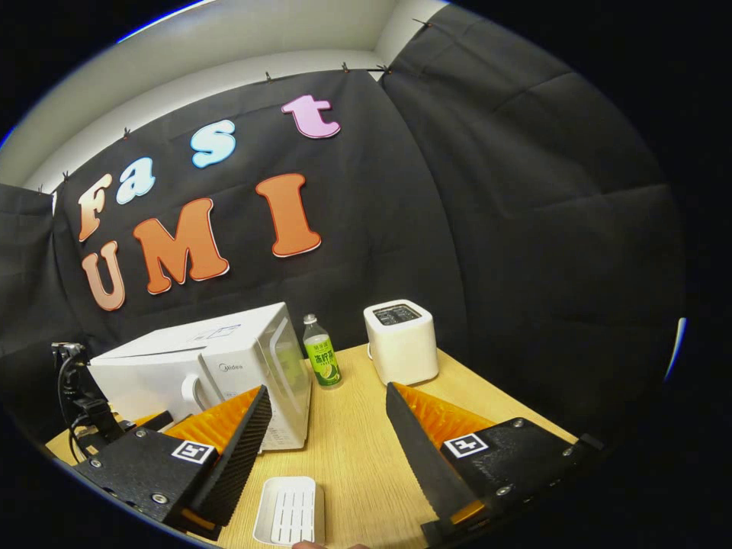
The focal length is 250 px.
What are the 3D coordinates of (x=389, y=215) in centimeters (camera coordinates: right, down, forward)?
(8.8, -23.8, 85.2)

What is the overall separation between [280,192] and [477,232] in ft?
2.301

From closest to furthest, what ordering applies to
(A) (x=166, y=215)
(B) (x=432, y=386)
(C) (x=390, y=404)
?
(C) (x=390, y=404) < (B) (x=432, y=386) < (A) (x=166, y=215)

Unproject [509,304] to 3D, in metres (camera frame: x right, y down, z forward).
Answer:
(0.476, 0.104, 0.694)

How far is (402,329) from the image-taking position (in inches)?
17.97

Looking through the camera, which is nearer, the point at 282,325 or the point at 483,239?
the point at 282,325

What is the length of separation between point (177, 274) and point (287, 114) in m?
0.858

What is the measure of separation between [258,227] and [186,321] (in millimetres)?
486

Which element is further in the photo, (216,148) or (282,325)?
(216,148)

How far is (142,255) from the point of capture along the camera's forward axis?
63.7 cm

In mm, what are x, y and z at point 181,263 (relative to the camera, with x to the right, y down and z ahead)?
(-655, -51, 699)

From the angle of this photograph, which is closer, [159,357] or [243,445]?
[243,445]

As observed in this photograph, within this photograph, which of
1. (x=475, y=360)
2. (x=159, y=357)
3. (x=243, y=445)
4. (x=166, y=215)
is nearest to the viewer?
(x=243, y=445)

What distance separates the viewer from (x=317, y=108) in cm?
80.2

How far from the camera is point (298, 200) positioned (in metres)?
0.797

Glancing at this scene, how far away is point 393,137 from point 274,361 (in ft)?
3.213

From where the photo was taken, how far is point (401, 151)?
0.857 meters

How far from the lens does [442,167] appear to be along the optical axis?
0.832 metres

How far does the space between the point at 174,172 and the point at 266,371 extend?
37.50 inches

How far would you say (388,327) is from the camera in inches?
18.44

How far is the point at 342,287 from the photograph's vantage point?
835 millimetres

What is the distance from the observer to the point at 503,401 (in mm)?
334

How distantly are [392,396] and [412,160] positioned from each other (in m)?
0.956
